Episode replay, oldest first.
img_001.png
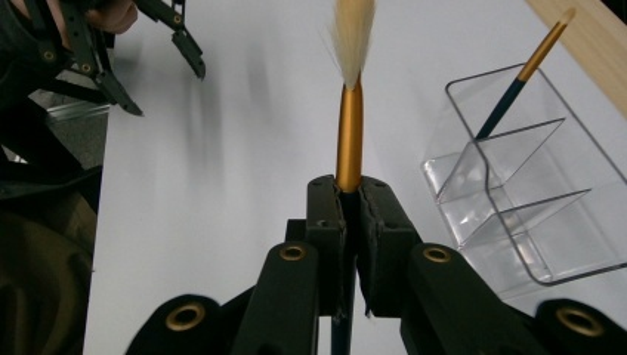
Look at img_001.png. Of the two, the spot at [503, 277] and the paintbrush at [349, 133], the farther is the spot at [503, 277].
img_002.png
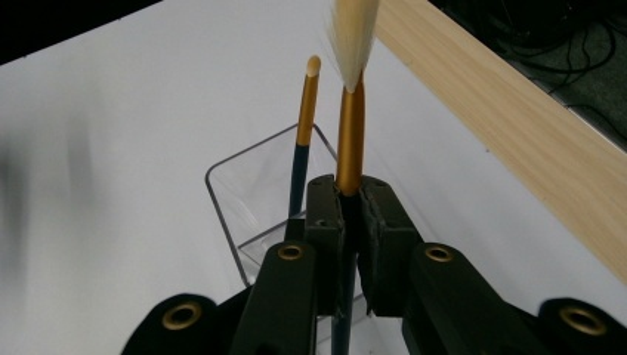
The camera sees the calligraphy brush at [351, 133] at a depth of 91 millimetres.
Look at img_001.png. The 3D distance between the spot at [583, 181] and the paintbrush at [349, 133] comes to 183 millimetres.
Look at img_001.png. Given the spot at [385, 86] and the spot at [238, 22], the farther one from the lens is the spot at [238, 22].
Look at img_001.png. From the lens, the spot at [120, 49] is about 420 millimetres away.
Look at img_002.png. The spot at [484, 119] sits 302 millimetres from the camera.
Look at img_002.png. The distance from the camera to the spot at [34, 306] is 249 millimetres.
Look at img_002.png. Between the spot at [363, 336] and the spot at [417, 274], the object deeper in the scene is the spot at [363, 336].
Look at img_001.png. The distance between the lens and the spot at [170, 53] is 408 millimetres.
